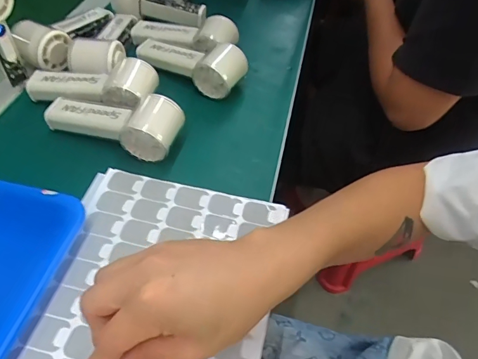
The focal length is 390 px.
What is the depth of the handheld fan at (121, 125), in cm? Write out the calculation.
Edges: (52, 102), (173, 142)
True span ≈ 14.8 cm
Apparent span = √((173 − 52)² + (142 − 102)²) = 127 px
Distance from the camera = focal length × true span ÷ apparent span = 390 × 14.8 ÷ 127 = 45.4 cm
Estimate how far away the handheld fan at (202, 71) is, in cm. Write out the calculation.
Edges: (145, 40), (231, 90)
True span ≈ 13.9 cm
Apparent span = √((231 − 145)² + (90 − 40)²) = 99 px
Distance from the camera = focal length × true span ÷ apparent span = 390 × 13.9 ÷ 99 = 54.8 cm
